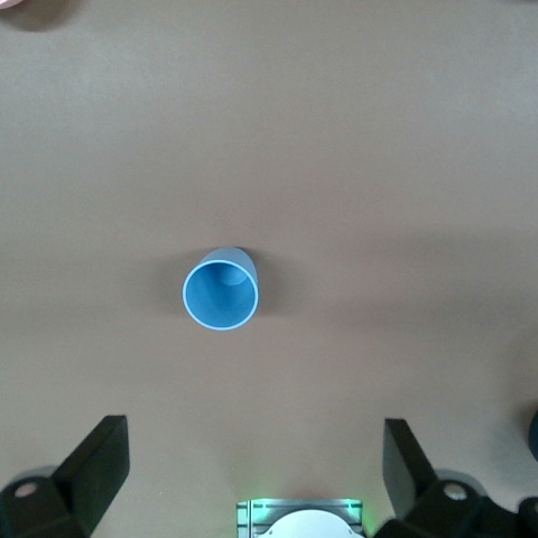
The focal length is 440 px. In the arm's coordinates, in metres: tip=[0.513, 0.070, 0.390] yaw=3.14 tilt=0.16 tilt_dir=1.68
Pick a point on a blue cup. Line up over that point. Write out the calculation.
Blue cup: at (222, 285)
Where the gripper would land: (270, 233)
Gap right in the picture ≈ -0.061 m
Gap up in the picture ≈ -0.061 m
Picture right, in the arm's axes = (cos(yaw), sin(yaw)) = (cos(3.14), sin(3.14)) = (-1.000, 0.002)
Picture up, in the arm's axes = (-sin(yaw), cos(yaw)) = (-0.002, -1.000)
Move = gap right · picture right + gap up · picture up = -0.061 · (-1.000, 0.002) + (-0.061) · (-0.002, -1.000) = (0.061, 0.061) m
New position = tip + move = (0.513, 0.070) + (0.061, 0.061) = (0.574, 0.131) m
Length of the move = √(0.061² + 0.061²) = 0.086 m
Lined up already (within 0.02 m)? 0.086 ≥ 0.02, so no
